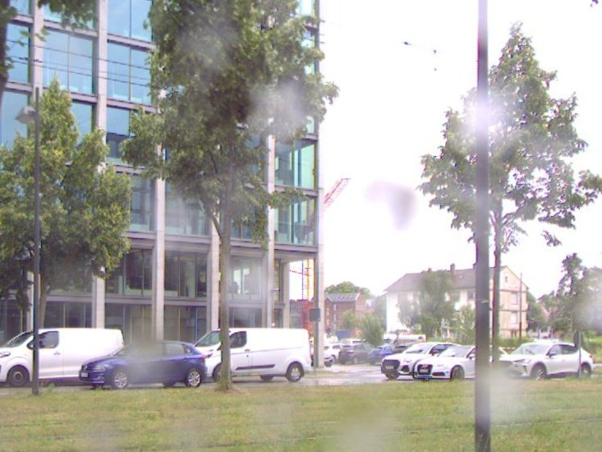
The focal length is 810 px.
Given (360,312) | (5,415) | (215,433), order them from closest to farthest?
1. (215,433)
2. (5,415)
3. (360,312)

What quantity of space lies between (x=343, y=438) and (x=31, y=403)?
6775 millimetres

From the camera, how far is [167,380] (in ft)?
64.0

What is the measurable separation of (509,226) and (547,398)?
9645 mm

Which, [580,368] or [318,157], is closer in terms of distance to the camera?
[580,368]

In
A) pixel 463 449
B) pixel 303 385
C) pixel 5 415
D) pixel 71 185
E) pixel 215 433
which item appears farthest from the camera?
pixel 71 185

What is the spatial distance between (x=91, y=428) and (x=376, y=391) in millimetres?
10001

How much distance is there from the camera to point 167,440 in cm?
920

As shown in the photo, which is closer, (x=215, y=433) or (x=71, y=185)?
(x=215, y=433)

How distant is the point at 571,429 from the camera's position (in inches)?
479

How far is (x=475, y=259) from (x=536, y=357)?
78.6 feet

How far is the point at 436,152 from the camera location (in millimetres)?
25940

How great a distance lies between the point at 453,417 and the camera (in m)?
13.0

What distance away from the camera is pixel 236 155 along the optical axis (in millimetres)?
20540

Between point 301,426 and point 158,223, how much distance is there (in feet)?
116

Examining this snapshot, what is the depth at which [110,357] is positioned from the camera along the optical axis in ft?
75.6

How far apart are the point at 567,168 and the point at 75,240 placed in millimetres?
16720

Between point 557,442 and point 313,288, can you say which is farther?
point 313,288

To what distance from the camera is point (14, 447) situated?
8.33 meters

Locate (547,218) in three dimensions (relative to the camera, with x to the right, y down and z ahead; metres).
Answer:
(7.62, -0.15, 27.81)

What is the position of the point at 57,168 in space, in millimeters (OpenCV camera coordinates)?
(-8561, -2001, 27740)

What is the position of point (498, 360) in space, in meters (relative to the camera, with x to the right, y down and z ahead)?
(7.02, 4.76, 30.88)

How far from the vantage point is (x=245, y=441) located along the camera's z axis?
942cm
